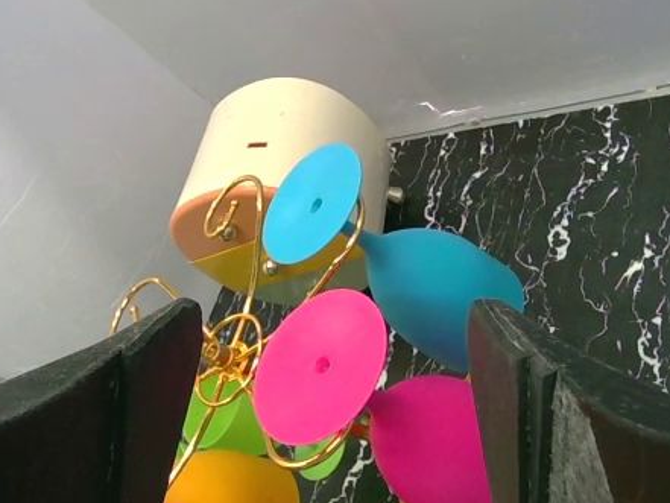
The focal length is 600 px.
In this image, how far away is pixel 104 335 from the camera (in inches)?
34.88

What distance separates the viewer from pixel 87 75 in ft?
2.850

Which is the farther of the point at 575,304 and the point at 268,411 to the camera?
the point at 575,304

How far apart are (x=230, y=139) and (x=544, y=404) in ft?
1.985

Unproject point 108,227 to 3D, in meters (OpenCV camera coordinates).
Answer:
(-0.331, -0.036, 0.891)

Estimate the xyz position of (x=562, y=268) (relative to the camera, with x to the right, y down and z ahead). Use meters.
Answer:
(0.234, 0.017, 0.602)

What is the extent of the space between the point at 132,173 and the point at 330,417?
757 mm

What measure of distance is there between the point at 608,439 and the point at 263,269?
0.639 m

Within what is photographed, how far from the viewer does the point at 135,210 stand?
92.0cm

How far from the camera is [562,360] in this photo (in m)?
0.096

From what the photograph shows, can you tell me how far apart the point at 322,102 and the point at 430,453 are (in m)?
0.459

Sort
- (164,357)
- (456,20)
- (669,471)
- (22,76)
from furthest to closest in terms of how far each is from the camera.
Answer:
(22,76) > (456,20) > (164,357) > (669,471)

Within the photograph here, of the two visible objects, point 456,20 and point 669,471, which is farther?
point 456,20

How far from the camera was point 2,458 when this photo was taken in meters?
0.065

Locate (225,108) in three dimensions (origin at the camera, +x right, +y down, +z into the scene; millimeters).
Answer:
(-127, -167, 703)

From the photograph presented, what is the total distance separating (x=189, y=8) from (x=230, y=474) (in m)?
0.643

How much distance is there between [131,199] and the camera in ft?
3.005

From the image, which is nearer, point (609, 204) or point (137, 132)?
point (609, 204)

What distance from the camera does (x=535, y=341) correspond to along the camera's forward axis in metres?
0.107

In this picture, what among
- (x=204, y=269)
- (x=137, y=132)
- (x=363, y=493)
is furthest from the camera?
(x=137, y=132)

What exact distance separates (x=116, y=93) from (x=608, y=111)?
2.245ft

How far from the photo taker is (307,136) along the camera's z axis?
0.641 m

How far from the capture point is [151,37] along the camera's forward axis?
0.904m
